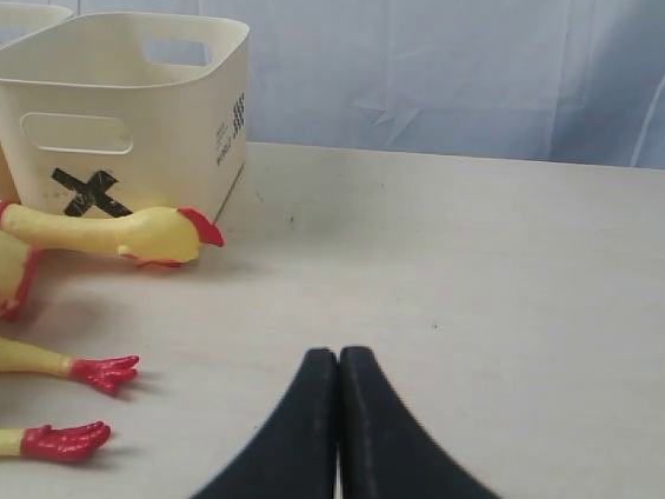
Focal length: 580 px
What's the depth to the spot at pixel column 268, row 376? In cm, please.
36.8 centimeters.
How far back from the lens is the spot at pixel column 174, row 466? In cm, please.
31.3 centimeters.
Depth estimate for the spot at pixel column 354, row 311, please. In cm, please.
42.4 centimeters.
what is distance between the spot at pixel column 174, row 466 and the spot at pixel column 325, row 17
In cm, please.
58.3 centimeters.
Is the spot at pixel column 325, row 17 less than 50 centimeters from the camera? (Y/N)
N.
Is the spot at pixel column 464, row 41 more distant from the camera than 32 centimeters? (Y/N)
Y.
